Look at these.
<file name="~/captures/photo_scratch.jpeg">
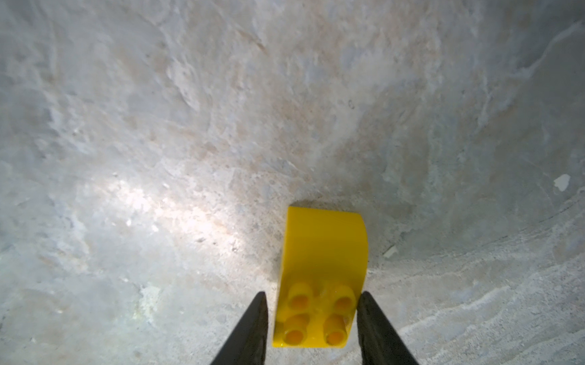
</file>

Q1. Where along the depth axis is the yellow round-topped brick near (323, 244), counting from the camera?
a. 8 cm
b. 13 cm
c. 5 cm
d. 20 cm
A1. a.

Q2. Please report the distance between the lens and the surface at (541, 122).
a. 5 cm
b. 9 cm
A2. b.

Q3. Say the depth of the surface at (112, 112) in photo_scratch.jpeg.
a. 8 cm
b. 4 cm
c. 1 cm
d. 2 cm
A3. a.

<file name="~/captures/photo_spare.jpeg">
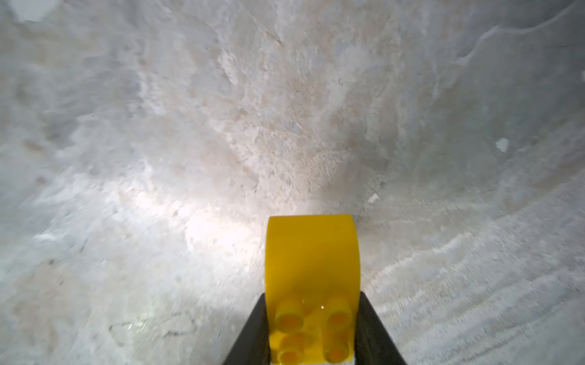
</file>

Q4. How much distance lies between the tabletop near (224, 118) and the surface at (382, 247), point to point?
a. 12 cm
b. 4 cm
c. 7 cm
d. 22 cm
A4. a.

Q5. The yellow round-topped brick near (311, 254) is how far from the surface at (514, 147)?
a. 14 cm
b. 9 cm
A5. a.

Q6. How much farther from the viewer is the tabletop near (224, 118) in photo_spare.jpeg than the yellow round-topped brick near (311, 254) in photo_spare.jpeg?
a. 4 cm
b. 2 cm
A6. a.

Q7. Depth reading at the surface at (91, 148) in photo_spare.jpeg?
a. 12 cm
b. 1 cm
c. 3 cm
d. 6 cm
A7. a.

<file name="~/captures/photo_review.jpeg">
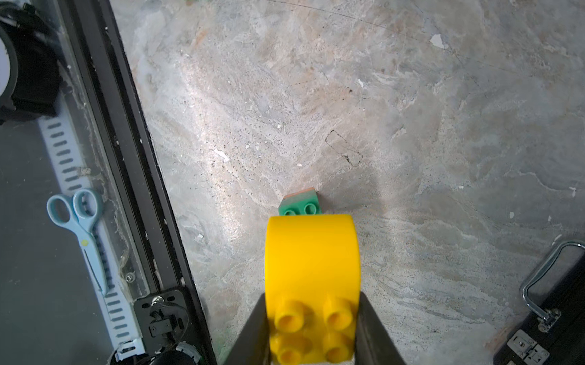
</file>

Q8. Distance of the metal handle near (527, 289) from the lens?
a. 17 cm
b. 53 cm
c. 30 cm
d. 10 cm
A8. c.

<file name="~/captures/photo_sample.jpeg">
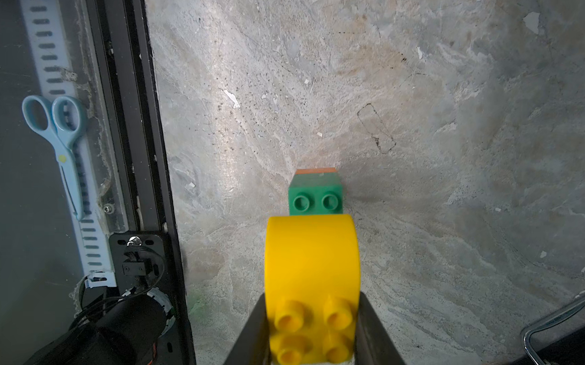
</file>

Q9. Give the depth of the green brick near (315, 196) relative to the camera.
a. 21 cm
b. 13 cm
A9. b.

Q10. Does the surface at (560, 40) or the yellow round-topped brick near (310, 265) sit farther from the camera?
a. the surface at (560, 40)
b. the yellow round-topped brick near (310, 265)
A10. a.

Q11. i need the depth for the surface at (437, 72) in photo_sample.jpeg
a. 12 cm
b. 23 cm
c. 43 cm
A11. b.

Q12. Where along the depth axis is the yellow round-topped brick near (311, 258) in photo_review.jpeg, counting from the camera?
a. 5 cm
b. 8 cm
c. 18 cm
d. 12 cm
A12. b.

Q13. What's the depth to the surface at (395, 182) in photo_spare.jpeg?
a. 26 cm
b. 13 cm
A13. b.

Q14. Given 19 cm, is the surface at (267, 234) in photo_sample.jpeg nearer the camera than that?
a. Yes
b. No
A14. a.

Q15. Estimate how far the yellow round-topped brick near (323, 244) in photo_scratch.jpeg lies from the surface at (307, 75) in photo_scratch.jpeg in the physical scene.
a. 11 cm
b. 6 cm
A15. b.

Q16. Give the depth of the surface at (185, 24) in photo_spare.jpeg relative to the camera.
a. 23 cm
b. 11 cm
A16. b.

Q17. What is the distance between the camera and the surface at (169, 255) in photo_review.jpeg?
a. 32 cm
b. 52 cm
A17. a.

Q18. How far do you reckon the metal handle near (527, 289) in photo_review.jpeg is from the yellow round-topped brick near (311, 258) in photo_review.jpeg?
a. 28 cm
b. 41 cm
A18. b.

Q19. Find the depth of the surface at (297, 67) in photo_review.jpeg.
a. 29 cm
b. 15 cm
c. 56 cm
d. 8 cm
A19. a.

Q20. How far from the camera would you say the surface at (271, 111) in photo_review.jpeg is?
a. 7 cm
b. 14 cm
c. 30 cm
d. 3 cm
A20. c.

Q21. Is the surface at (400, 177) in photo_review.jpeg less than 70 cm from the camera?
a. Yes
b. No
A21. a.

